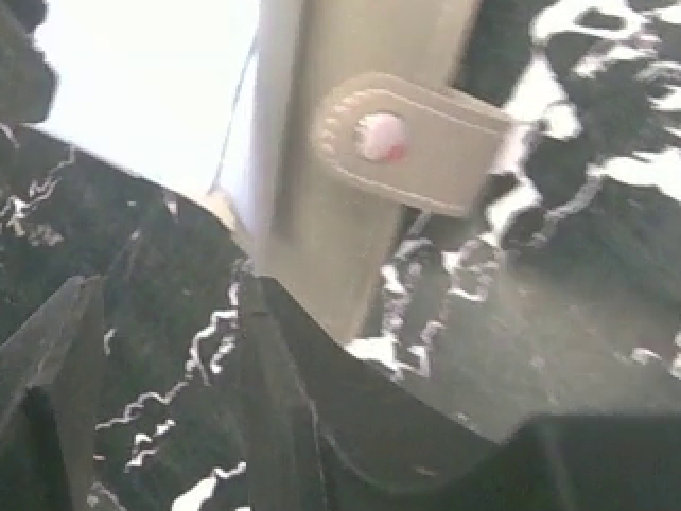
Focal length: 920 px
In camera coordinates, pixel (474, 13) has a depth of 22.8 centimetres.
Looking through the camera, pixel (111, 83) is about 26.5 centimetres away.
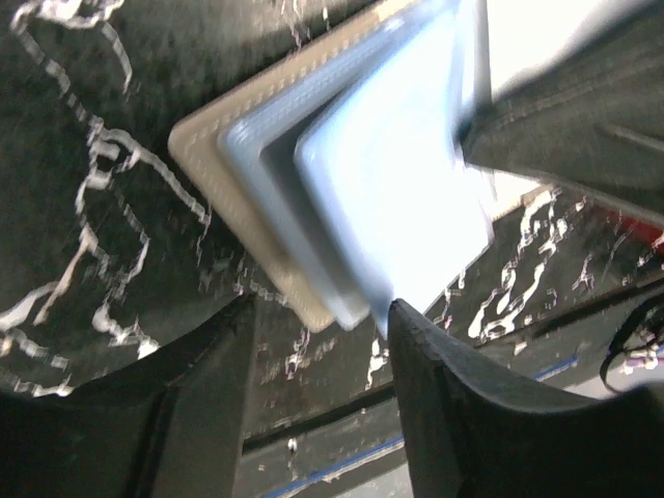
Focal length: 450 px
In camera coordinates, pixel (608, 274) has a depth of 28.6 centimetres.
Looking through the camera, pixel (378, 305) is about 16.1 centimetres away.
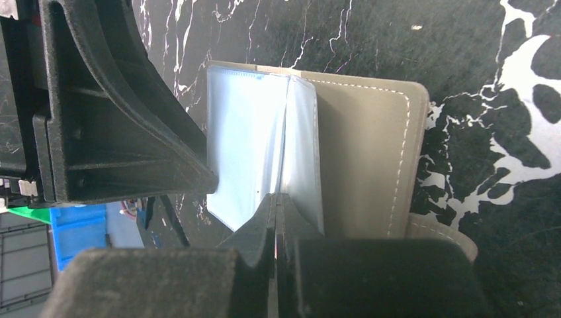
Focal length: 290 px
In camera coordinates, pixel (220, 281) has a depth of 3.1 centimetres.
Looking through the camera, pixel (291, 181) is about 14.2 centimetres away.
